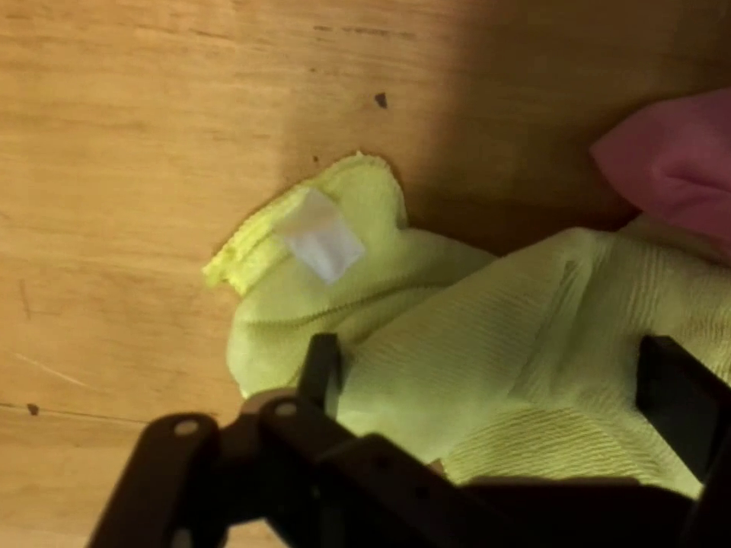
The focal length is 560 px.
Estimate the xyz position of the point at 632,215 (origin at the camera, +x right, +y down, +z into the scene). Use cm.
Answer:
(8.3, -1.8, 17.1)

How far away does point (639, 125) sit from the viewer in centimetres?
15.5

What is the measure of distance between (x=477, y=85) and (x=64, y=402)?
202mm

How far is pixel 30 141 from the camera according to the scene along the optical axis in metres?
0.181

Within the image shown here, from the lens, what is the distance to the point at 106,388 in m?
0.227

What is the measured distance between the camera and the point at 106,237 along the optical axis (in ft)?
0.640

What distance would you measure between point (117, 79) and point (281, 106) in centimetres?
4.9

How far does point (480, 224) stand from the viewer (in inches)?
7.00

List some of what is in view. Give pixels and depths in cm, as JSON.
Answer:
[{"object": "crumpled yellow cloth", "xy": [442, 335], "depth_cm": 15.8}]

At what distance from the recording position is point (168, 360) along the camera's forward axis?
218 millimetres

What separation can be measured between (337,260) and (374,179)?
1.09 inches

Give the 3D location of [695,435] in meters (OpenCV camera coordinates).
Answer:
(0.077, 0.038, 0.128)

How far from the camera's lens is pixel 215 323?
0.208m

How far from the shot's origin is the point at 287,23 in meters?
0.157

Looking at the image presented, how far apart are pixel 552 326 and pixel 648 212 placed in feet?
0.146

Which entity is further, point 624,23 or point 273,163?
point 273,163

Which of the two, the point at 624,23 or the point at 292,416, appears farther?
the point at 624,23

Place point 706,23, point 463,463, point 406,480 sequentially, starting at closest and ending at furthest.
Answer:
point 406,480 → point 706,23 → point 463,463
